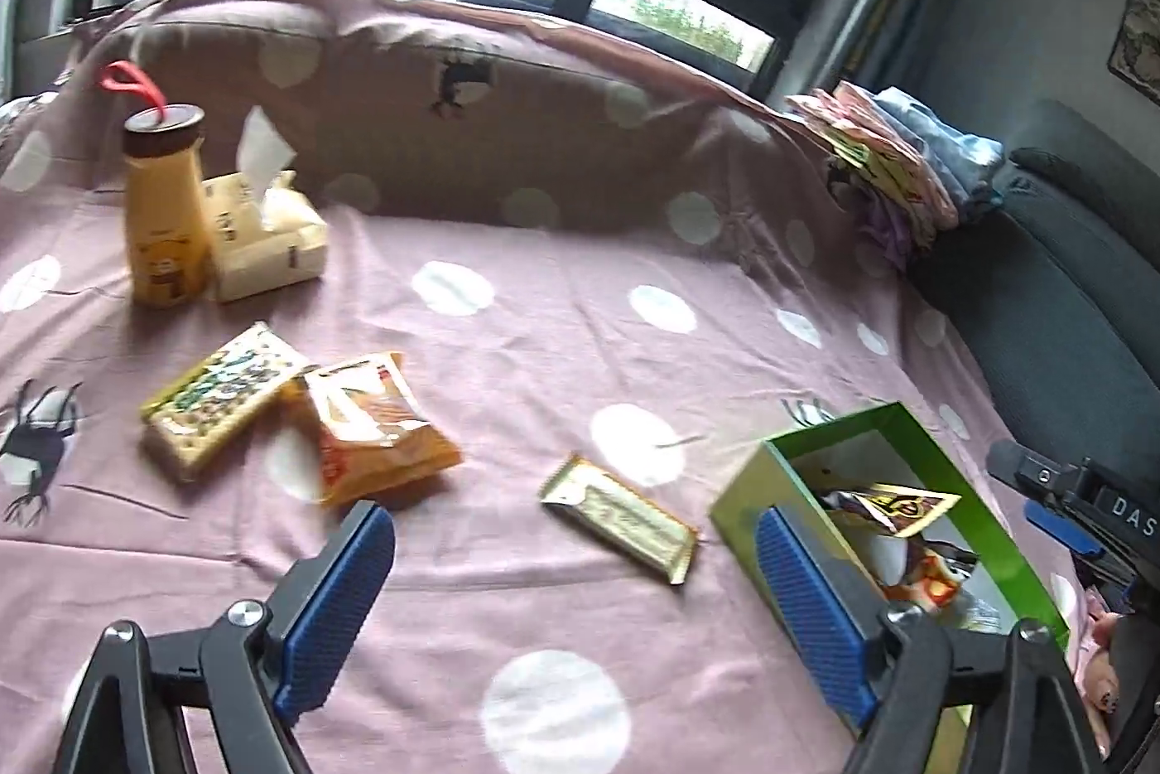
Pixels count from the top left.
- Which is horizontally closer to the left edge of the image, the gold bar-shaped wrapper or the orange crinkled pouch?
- The orange crinkled pouch
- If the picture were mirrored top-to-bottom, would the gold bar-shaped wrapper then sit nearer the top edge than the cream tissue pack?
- Yes
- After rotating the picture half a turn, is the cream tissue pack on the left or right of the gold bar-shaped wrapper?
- Right
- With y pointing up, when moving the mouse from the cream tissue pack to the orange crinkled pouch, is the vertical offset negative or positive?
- Negative
